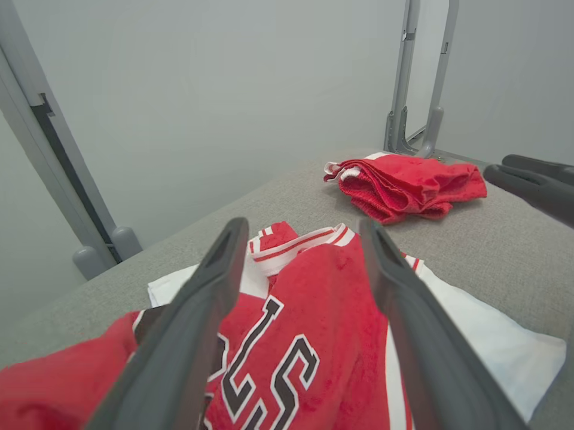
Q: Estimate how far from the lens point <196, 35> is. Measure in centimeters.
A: That's 53.5 centimeters.
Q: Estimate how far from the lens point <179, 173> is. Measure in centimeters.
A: That's 62.6 centimeters.
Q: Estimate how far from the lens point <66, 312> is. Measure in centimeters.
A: That's 28.5 centimeters.
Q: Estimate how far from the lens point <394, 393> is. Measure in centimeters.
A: That's 17.7 centimeters.
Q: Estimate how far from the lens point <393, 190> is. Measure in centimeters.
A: That's 31.7 centimeters.
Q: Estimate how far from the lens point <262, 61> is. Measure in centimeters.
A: That's 64.8 centimeters.
